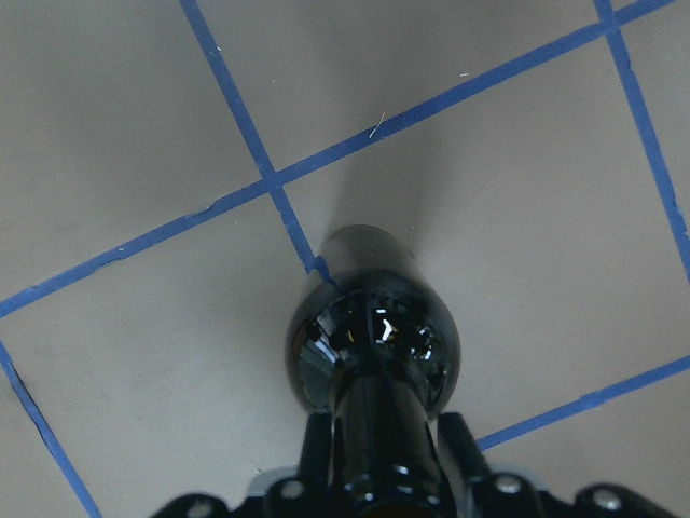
distance from camera to the surface at [264, 239]?
Answer:
0.351 metres
What is the distance between the camera and the surface at [247, 201]?
Answer:
0.347 metres
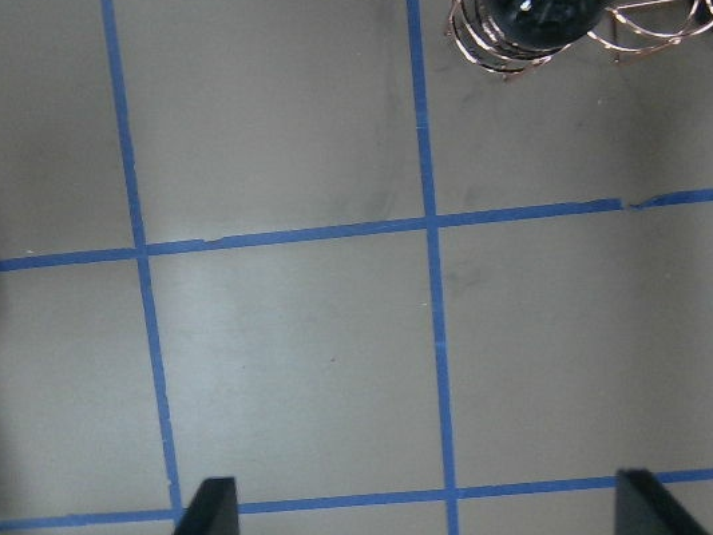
distance from camera to the surface at [68, 458]?
Answer:
0.569 metres
What is the distance between the camera and the surface at [40, 367]?
Answer:
0.557 metres
